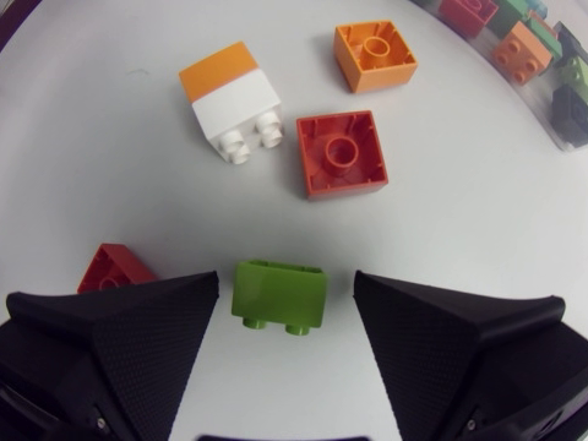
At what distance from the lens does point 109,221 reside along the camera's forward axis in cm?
12.8

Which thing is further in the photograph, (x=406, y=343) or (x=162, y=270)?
(x=162, y=270)

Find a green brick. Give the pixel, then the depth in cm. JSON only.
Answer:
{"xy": [276, 304], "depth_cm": 9.1}

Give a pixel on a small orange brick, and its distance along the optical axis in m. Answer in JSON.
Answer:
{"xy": [375, 55], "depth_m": 0.110}

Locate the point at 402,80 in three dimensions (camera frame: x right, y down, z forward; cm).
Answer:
(5.5, -7.0, 12.0)

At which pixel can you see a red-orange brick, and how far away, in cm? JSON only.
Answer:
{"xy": [341, 154], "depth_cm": 11.5}

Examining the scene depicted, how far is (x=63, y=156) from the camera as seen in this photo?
134 mm

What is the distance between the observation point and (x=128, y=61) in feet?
0.45

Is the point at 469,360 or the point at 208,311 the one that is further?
the point at 208,311

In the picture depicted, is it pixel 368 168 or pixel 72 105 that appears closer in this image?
pixel 368 168

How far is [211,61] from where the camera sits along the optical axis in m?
0.10

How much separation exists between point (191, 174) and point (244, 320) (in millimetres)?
74

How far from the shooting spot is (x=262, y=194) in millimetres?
126

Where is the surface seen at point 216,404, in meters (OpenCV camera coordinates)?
(-0.039, 0.096, 0.117)

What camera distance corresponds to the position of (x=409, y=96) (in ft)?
0.42

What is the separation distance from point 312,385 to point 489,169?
144 mm

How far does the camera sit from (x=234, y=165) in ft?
0.42

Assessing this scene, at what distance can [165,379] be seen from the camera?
0.07 meters

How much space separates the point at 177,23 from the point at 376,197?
0.550ft

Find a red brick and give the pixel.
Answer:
[115,266]

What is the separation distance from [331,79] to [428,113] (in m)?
0.06
